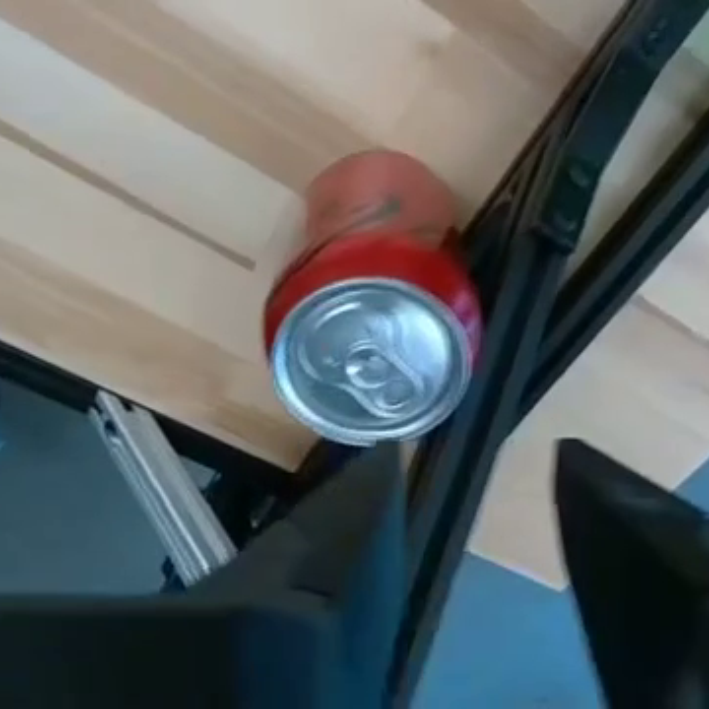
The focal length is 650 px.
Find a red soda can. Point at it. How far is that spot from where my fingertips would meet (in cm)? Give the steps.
Where the fingertips would meet: at (479, 465), depth ~ 10.9 cm
Red soda can: at (371, 312), depth ~ 16.8 cm
Ahead = object depth - fingertip depth = 16.8 - 10.9 = 5.9 cm
Right of the fingertips ~ -2.2 cm
Down from the fingertips ~ -3.0 cm
Straight-line distance = sqrt(ahead**2 + right**2 + down**2) = sqrt(5.9**2 + (-2.2)**2 + (-3.0)**2) = 7.0 cm
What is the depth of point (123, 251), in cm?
28.5
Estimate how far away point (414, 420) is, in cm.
18.5
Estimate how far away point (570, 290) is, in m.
0.293
